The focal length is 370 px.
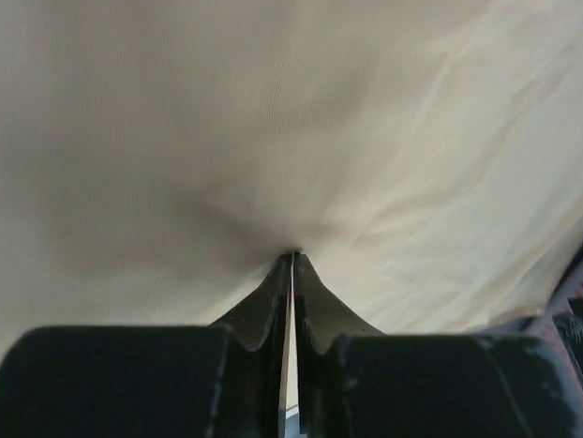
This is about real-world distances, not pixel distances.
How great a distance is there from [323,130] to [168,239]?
2.47 inches

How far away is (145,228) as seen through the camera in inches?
4.38

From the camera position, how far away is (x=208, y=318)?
0.15m

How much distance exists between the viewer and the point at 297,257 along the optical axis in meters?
0.15

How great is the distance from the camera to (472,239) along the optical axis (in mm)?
232

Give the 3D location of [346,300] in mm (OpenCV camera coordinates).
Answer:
(29, 43, 193)

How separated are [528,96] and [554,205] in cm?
13.7

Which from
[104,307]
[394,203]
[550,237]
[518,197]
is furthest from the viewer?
[550,237]

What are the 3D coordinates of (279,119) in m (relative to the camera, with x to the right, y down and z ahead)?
(-0.004, -0.031, 0.114)

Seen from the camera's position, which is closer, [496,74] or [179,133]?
[179,133]

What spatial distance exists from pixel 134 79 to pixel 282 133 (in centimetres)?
4.6

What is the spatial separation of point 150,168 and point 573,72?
0.21m

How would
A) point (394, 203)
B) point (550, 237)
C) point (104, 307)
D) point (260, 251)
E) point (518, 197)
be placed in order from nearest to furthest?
point (104, 307), point (260, 251), point (394, 203), point (518, 197), point (550, 237)

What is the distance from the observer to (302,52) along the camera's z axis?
0.10 metres

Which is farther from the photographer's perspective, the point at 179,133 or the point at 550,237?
the point at 550,237

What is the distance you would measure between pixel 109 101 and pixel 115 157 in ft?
0.05

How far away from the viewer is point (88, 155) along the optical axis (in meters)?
0.09

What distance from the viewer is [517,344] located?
0.110 ft

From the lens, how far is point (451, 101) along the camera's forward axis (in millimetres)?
149

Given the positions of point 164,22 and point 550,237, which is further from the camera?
point 550,237

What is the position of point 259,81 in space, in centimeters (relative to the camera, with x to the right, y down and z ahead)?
(-0.9, -3.9, 10.3)

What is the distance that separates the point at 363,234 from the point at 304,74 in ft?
0.27

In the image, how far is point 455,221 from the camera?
0.21 meters
